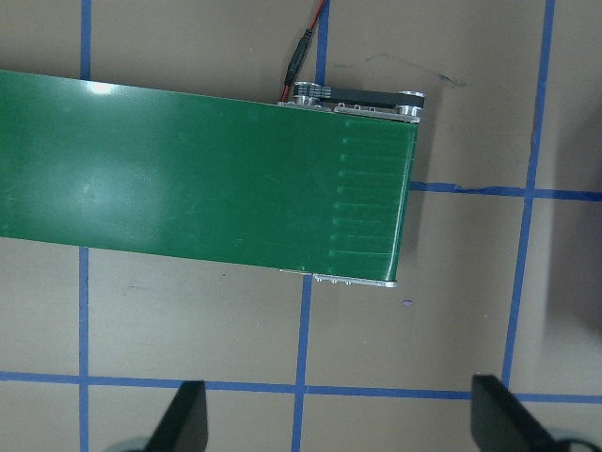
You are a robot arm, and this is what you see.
### What's the range from the camera to the spot at pixel (401, 314)?
Roughly 49.0 centimeters.

### Camera-to-spot at pixel (375, 421) range?
Around 50.7 centimeters.

### Which of these two is further from the camera: the spot at pixel (258, 225), the spot at pixel (270, 404)?
The spot at pixel (270, 404).

### Could you estimate how far the spot at pixel (341, 248) is from the camera?
The camera is 40.6 centimeters from the spot at pixel (341, 248).

### Is the distance from the camera to the spot at pixel (178, 111) smaller than the distance from the camera to the spot at pixel (393, 61)?
yes

